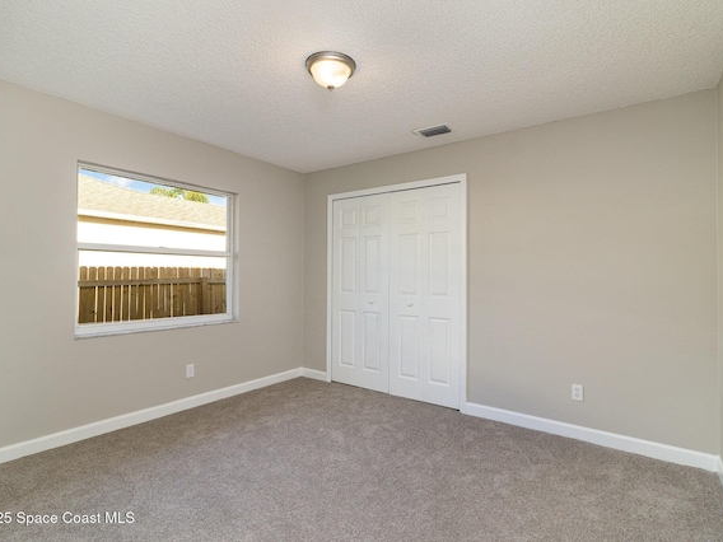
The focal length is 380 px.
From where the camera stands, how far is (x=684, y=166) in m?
2.47

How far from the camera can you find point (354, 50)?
83.5 inches

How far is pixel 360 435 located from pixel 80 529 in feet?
5.60

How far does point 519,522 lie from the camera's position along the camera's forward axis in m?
1.87

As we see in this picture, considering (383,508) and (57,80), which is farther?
(57,80)

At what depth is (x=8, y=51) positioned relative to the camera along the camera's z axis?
2217 mm

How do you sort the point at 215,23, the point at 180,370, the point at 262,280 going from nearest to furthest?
the point at 215,23, the point at 180,370, the point at 262,280

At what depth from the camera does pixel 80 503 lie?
207 cm

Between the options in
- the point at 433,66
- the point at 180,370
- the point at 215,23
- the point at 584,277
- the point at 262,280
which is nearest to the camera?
the point at 215,23

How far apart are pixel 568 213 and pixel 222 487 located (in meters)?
3.06

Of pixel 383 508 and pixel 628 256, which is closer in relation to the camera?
pixel 383 508

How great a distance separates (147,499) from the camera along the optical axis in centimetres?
210

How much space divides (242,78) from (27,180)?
5.41ft

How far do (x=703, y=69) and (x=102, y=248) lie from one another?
432 cm

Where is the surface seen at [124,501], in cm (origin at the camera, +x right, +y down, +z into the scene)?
(-127, 124, 207)

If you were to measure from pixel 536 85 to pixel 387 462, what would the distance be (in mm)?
2670

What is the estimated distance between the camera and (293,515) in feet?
6.39

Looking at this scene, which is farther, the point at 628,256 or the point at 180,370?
the point at 180,370

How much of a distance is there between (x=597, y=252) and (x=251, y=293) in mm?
3268

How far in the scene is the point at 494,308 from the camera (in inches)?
129

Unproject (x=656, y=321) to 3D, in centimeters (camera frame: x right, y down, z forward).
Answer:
(204, 35, 255)

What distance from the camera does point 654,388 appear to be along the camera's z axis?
2.55 meters

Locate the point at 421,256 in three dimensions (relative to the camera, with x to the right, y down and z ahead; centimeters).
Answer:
(61, -15, 374)
